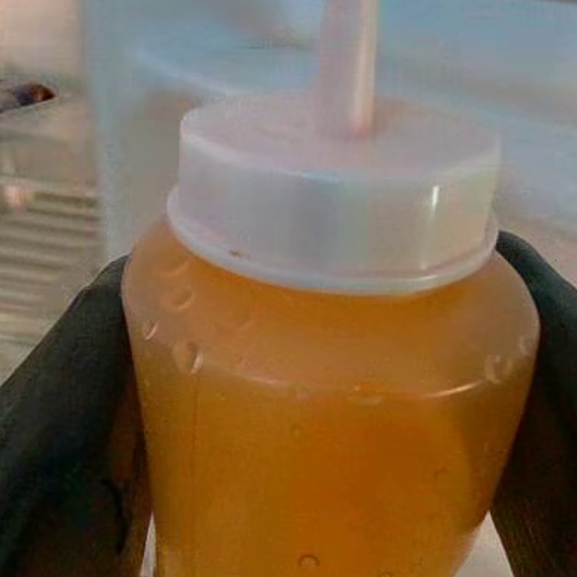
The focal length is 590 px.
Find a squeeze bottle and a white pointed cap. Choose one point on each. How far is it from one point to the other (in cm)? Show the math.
Squeeze bottle: at (372, 278), depth ≈ 5.8 cm
White pointed cap: at (339, 190), depth ≈ 5.4 cm
Difference in the image plane ≈ 0.9 cm
Depth difference = 5.8 - 5.4 = 0.4 cm
Distance = sqrt(difference in the image plane^2 + depth difference^2) = sqrt(0.9^2 + 0.4^2) = 1.0 cm
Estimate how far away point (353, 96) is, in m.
0.06
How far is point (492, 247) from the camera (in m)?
0.07
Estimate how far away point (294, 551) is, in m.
0.06
